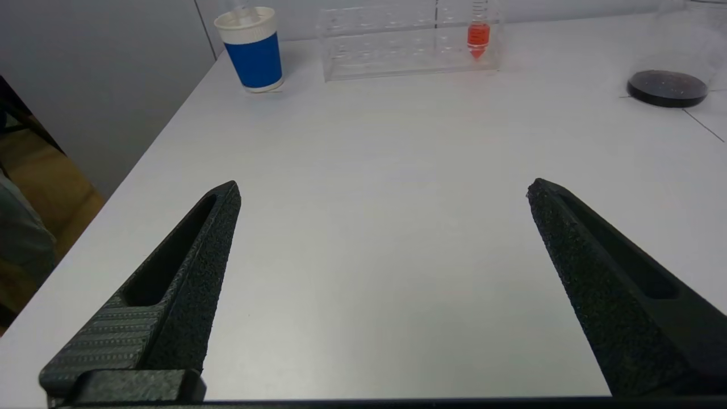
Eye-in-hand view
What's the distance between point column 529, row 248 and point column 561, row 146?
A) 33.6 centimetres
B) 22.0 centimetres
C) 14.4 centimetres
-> C
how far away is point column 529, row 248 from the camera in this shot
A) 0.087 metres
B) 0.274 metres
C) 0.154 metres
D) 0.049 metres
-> B
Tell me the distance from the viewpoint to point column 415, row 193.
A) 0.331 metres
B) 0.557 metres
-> A
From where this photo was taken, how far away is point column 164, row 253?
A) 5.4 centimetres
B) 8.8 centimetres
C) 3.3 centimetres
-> B
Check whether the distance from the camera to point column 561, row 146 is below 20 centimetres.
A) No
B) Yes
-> A
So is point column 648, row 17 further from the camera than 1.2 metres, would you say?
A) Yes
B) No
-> B
